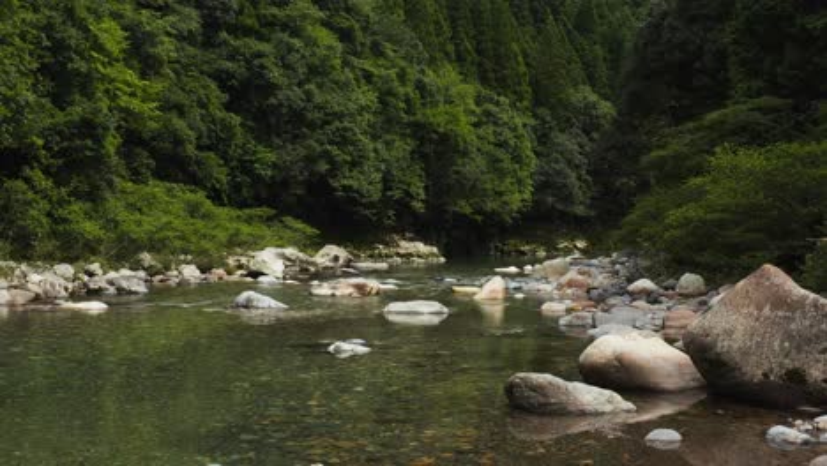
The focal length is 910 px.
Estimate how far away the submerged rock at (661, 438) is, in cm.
752.0
